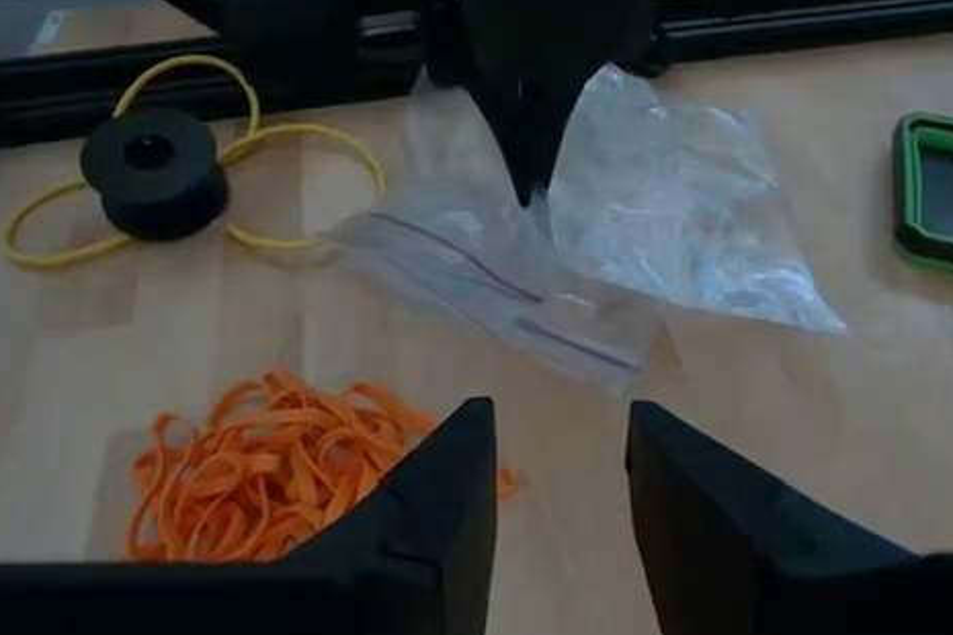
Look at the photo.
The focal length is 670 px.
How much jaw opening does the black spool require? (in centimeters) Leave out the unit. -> 6.1
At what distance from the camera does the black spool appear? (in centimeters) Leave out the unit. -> 35.0
